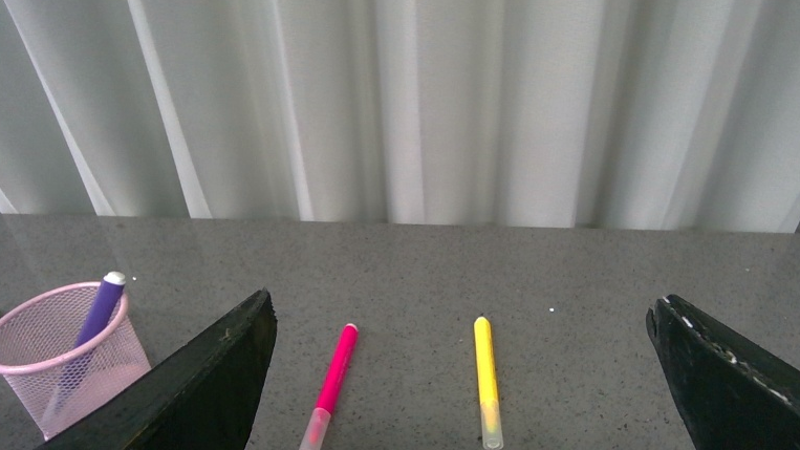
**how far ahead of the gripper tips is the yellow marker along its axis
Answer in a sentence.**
Projected onto the approach axis, the distance from the fingertips to the yellow marker comes to 15 centimeters.

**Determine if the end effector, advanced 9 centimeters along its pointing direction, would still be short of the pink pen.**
yes

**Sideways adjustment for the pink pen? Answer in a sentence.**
To line the gripper up with the pink pen, it needs to move 9 centimeters to the left.

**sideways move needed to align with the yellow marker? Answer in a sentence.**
The side-to-side move that centers the gripper on the yellow marker is 4 centimeters to the right.

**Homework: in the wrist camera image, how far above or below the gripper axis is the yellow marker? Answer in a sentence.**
In the gripper's frame, the yellow marker's up/down displacement from the approach line is 25 centimeters down.

